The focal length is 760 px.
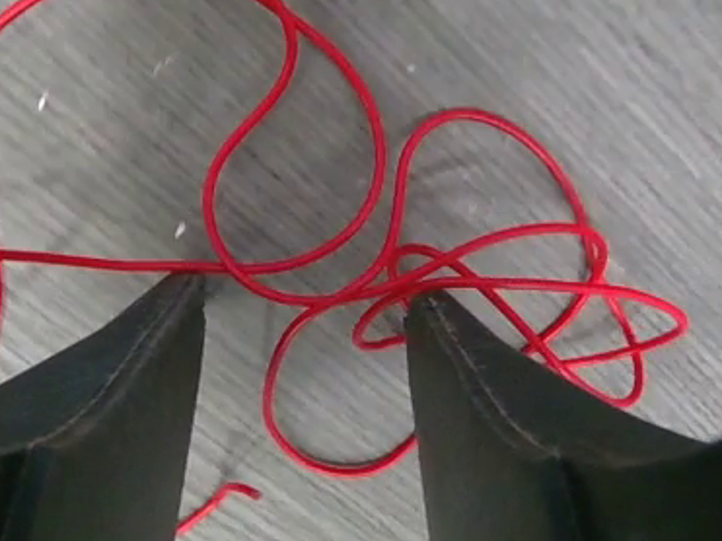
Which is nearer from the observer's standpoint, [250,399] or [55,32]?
[55,32]

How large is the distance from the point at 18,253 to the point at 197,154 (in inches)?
1.59

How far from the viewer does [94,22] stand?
127mm

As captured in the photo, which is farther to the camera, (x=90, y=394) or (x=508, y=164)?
(x=508, y=164)

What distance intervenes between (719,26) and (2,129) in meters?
0.133

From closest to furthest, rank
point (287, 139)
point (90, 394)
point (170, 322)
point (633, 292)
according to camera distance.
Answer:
point (90, 394)
point (170, 322)
point (287, 139)
point (633, 292)

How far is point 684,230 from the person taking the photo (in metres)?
0.159

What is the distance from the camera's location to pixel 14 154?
0.446 feet

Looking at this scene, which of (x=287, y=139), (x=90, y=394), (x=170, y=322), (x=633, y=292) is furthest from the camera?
(x=633, y=292)

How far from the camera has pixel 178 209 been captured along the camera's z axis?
0.144 m

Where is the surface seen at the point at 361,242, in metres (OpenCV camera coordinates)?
(0.000, -0.006, 0.152)

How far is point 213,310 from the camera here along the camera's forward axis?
15.5cm

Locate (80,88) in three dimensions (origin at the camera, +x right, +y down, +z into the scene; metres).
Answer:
(-0.050, -0.033, 0.132)

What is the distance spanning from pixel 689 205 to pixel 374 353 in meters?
0.071

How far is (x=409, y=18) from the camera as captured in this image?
13.3 centimetres

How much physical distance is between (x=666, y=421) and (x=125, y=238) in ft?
0.415

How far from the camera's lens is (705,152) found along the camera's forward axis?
152 millimetres

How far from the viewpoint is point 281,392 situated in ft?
0.541

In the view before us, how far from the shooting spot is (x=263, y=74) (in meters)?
0.135

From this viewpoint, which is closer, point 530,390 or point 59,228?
point 530,390

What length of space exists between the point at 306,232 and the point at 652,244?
7.1 centimetres

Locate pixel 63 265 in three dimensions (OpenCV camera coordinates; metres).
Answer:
(-0.058, -0.001, 0.147)

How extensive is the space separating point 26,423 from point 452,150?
0.306 ft
